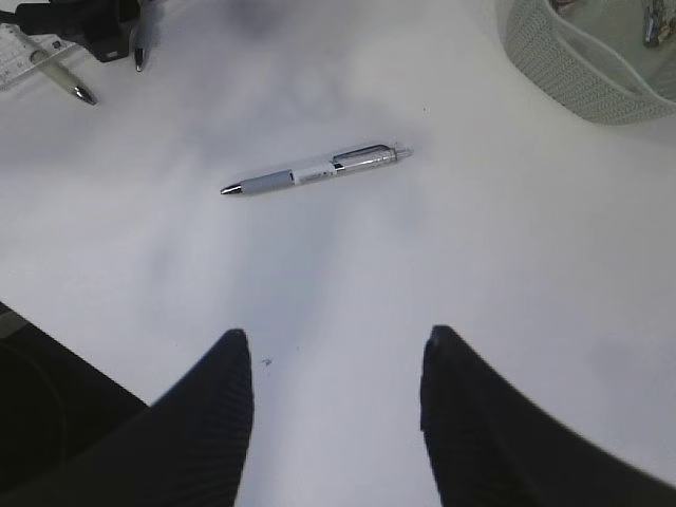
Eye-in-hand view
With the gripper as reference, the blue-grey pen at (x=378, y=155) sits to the right.
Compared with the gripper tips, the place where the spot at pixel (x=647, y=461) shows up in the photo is lower.
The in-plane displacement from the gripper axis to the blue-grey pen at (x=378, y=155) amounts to 1.5 inches to the right and 1.5 inches down.
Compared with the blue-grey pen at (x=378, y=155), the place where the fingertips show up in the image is lower.
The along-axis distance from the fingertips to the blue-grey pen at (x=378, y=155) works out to 11.4 inches.
